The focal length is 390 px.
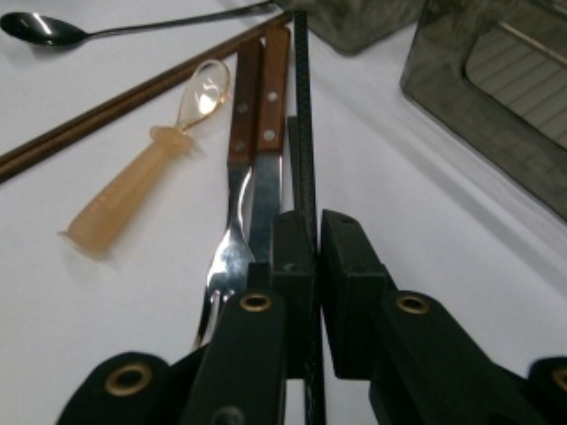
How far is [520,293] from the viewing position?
6.41 inches

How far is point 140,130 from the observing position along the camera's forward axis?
0.716 feet

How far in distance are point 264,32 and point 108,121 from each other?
117 mm

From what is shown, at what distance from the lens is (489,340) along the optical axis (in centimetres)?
15.4

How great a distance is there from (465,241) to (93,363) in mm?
168

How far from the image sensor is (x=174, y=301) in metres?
0.165

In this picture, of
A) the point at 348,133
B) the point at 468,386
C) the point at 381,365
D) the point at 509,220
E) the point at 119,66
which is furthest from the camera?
the point at 119,66

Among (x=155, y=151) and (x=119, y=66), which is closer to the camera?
(x=155, y=151)

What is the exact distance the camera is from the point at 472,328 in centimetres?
15.6

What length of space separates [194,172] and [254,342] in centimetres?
15.4

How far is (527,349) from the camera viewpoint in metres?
0.151

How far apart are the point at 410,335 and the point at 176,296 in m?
0.126

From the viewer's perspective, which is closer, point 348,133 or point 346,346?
point 346,346

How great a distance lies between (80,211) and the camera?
6.76 inches

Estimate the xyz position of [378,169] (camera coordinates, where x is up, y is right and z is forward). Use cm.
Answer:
(2.2, 4.8, 19.9)

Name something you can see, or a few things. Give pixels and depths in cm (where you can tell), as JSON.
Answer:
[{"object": "wood-handled fork", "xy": [240, 177], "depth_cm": 19.4}, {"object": "amber plastic spoon", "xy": [137, 186], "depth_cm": 18.6}, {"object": "thin black chopstick", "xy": [302, 107]}]

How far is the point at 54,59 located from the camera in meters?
0.256

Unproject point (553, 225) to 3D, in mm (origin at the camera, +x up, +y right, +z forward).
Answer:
(-6, 124, 180)
